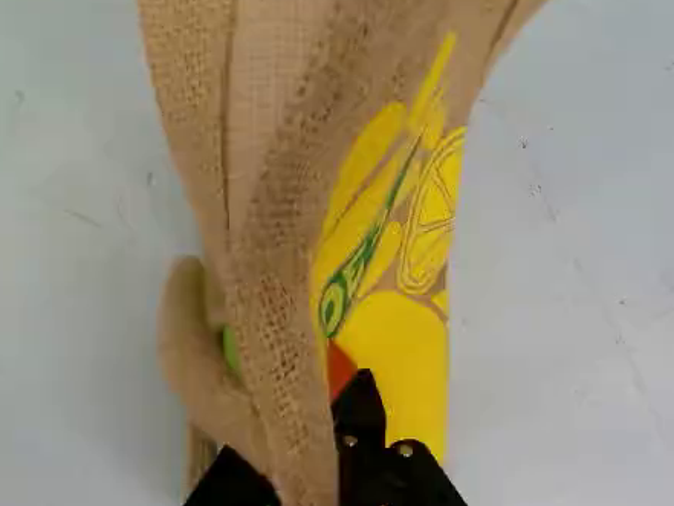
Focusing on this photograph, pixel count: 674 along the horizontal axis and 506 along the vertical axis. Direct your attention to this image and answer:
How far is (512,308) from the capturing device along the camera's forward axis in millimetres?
360

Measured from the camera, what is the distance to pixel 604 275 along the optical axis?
360mm

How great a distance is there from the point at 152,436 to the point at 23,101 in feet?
1.087

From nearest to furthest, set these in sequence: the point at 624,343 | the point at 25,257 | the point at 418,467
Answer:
the point at 418,467
the point at 25,257
the point at 624,343

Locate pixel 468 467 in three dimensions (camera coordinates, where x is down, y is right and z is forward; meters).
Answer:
(0.234, 0.144, 0.378)

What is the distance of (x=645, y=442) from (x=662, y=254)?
209mm

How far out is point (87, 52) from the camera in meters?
0.313

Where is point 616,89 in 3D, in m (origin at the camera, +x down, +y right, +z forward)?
(-0.140, 0.241, 0.340)

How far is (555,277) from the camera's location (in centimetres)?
35.8

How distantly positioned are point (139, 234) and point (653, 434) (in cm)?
57.2

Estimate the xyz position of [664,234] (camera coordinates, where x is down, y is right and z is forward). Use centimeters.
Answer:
(-1.6, 31.0, 35.8)

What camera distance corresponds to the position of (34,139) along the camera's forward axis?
31.7 centimetres

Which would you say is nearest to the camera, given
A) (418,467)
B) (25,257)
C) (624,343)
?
(418,467)

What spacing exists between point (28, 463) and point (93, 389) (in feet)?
0.406

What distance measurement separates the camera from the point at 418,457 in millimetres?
114

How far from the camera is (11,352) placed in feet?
1.103

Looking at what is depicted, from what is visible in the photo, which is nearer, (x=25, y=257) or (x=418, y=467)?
(x=418, y=467)

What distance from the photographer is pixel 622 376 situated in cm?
37.4

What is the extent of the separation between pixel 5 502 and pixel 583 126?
0.702 meters

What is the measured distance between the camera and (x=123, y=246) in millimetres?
331

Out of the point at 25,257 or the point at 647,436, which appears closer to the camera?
the point at 25,257

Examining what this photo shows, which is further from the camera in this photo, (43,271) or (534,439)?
(534,439)

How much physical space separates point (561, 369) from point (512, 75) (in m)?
0.283
